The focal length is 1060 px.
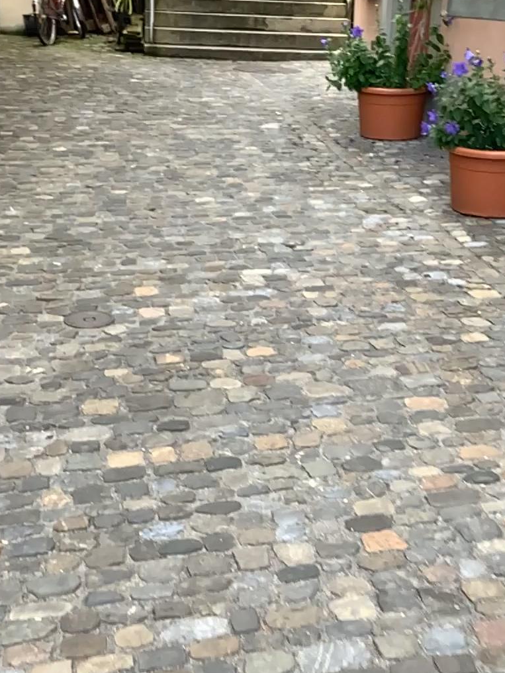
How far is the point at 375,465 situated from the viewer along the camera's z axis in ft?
9.89

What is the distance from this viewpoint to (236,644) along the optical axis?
7.50 feet

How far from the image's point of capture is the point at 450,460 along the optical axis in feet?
9.95

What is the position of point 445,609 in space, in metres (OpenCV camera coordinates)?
(0.44, 0.61, 2.39)

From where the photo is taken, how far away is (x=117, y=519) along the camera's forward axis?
9.02 feet

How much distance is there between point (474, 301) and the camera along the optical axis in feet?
14.0

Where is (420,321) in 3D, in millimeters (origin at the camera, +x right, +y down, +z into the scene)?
(647, -59, 4057)

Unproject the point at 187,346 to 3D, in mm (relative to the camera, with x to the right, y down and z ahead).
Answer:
(-232, 34, 3803)

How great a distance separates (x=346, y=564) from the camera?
8.39 feet

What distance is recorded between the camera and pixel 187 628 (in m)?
2.33

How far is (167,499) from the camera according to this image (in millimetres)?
2838

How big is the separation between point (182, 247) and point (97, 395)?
158 cm

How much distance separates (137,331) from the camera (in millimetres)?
3919
